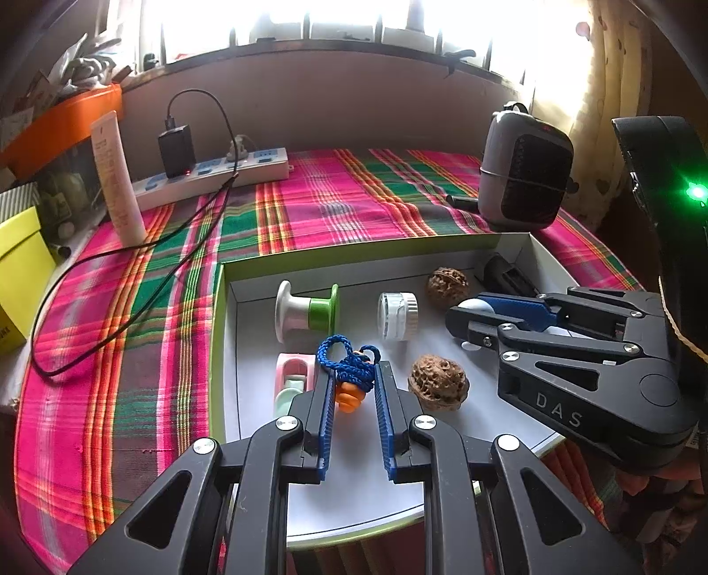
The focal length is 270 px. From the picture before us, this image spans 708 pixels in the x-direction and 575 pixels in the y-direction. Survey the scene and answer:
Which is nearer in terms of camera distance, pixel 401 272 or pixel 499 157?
pixel 401 272

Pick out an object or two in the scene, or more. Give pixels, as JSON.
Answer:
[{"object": "blue cord", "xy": [347, 360]}]

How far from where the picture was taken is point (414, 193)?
1.018 feet

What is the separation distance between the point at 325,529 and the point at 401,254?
0.543 feet

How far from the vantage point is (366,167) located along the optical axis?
0.363 metres

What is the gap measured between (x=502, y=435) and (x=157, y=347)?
0.190 m

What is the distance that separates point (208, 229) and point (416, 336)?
0.705 ft

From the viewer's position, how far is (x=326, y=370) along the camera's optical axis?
108 mm

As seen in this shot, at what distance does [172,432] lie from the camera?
0.109 meters

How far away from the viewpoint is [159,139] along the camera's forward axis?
0.781ft

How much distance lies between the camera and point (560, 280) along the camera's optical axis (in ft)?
0.562

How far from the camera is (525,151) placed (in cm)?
20.0

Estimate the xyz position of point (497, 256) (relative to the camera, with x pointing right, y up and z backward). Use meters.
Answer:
(0.111, 0.034, -0.188)

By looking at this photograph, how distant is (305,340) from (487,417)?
0.112 m

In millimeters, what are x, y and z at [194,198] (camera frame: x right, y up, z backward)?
(-203, 130, -287)

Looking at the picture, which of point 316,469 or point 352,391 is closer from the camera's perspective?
point 316,469

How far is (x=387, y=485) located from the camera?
10.3 cm

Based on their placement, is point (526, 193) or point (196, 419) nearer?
point (196, 419)
